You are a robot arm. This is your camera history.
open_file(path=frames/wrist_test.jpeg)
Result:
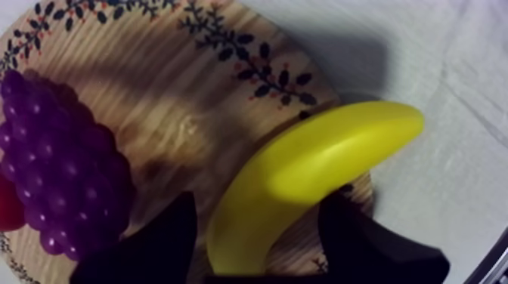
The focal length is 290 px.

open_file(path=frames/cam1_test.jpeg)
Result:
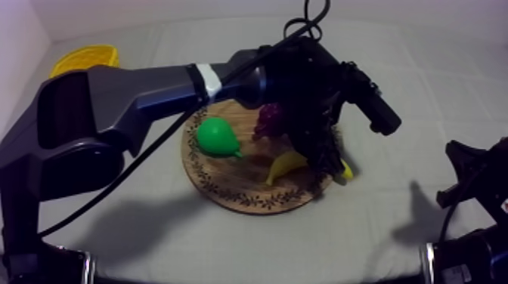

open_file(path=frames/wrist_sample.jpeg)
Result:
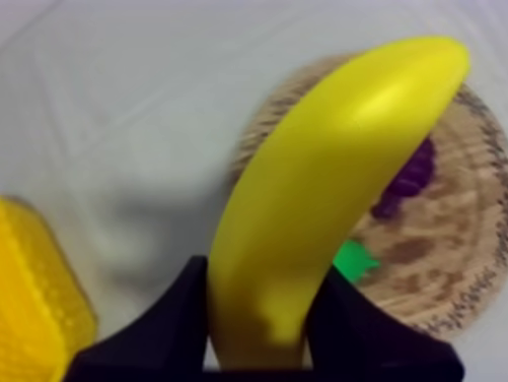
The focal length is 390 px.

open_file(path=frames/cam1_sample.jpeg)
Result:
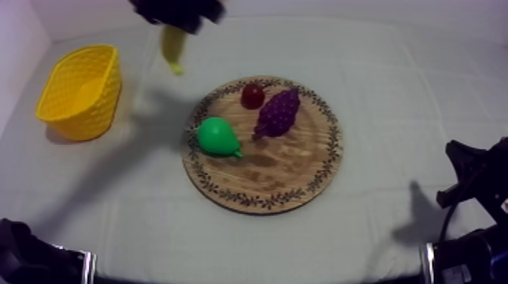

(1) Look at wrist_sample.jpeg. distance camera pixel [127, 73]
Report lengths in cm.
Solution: 43.9
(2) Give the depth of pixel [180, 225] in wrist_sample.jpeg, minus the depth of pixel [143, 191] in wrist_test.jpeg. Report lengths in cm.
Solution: 24.7
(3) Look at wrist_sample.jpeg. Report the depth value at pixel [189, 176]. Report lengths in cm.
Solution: 42.7
